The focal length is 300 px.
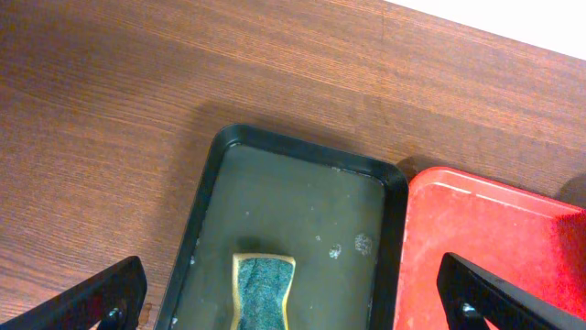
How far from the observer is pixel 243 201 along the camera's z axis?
0.293m

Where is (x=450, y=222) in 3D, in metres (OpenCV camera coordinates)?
(0.171, 0.062, 0.322)

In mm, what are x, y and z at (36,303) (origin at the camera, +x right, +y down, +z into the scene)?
(-216, 116, 247)

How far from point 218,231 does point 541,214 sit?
1.191 ft

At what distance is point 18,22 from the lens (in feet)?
1.023

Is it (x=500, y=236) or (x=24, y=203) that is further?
(x=500, y=236)

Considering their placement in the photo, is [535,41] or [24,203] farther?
[535,41]

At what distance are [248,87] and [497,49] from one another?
13.57 inches

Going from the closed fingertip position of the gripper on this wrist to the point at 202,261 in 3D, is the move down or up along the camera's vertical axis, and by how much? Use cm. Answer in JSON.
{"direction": "down", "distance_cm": 5.5}

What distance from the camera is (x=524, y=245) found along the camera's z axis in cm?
32.7

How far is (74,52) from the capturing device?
12.27 inches

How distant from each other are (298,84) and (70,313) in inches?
12.14

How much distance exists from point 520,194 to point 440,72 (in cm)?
17.1

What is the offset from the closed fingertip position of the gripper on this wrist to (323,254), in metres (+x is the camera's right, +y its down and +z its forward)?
(0.030, 0.053, 0.196)

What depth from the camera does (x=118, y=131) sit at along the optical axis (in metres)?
0.296

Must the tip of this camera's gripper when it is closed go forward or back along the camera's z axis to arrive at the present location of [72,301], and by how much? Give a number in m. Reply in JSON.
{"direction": "back", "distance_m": 0.029}

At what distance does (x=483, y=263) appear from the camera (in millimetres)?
315

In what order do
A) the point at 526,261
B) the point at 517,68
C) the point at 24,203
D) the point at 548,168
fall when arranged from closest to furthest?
1. the point at 24,203
2. the point at 526,261
3. the point at 548,168
4. the point at 517,68

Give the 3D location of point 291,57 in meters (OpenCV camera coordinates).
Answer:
(-0.003, -0.127, 0.350)

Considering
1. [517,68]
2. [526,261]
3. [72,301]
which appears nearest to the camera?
[72,301]

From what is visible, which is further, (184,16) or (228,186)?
(184,16)

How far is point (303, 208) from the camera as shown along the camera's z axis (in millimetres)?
300

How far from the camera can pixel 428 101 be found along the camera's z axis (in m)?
0.362

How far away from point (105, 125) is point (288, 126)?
0.609 feet

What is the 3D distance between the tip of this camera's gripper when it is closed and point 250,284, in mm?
177

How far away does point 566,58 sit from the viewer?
1.373 feet

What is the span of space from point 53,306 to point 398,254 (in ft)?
0.898
